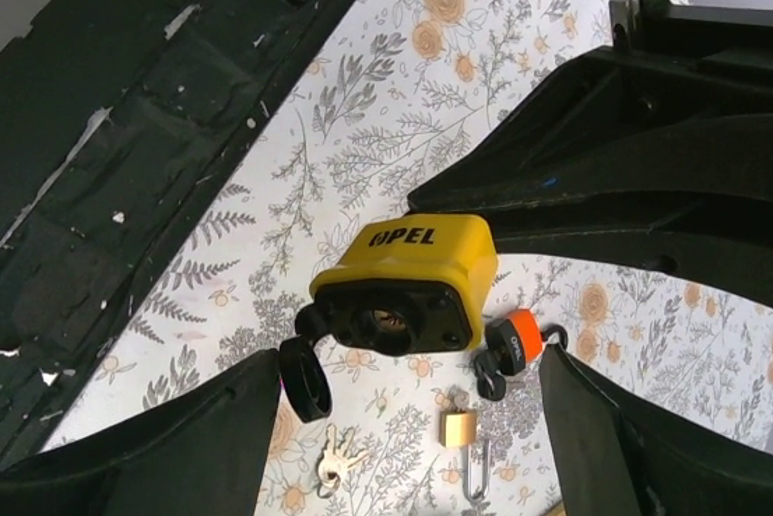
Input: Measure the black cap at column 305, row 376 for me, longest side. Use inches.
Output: 0.9 in
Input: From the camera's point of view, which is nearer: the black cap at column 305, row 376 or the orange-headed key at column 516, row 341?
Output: The black cap
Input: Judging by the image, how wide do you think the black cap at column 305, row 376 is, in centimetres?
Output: 1.2 cm
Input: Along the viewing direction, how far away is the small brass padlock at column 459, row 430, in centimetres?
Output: 43.1 cm
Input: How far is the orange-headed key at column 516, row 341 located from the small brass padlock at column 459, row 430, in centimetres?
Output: 8.4 cm
